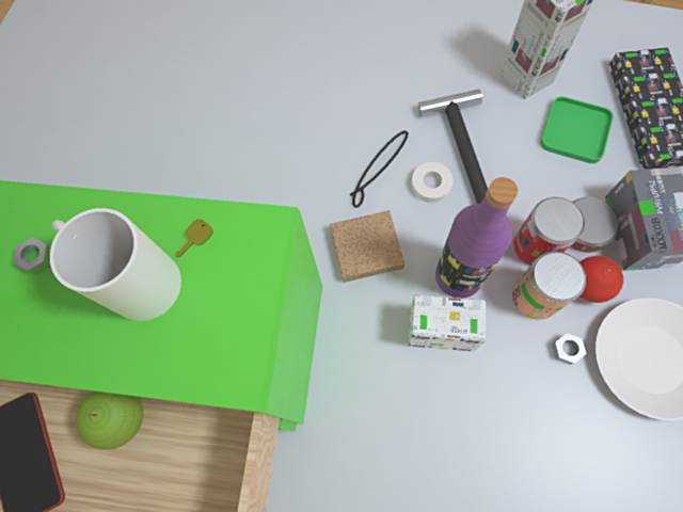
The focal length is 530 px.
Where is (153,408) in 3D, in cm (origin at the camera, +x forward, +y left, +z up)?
(65.0, 23.1, -18.7)

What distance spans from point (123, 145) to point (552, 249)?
2.463 feet

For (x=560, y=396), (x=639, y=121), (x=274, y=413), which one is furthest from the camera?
(x=639, y=121)

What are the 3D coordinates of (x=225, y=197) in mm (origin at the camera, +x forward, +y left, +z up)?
(912, 200, 100)

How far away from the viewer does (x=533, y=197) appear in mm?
882

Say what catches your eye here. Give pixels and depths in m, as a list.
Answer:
- mug (106, 255): 0.530 m
- can (596, 225): 0.822 m
- bottle (477, 241): 0.637 m
- nut (575, 345): 0.785 m

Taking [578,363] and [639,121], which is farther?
[639,121]

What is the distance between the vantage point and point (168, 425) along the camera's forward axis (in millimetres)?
642

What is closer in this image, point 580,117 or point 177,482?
point 177,482

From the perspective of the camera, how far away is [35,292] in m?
0.559

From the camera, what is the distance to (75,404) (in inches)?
25.83

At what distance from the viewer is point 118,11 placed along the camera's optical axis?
3.502 ft

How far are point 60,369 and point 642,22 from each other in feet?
3.635

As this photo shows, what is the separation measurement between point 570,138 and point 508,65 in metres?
0.168

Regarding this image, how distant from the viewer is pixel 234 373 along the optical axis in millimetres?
519

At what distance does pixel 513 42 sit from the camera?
887 mm

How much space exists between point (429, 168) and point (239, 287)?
461 mm

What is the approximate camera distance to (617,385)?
0.758 m
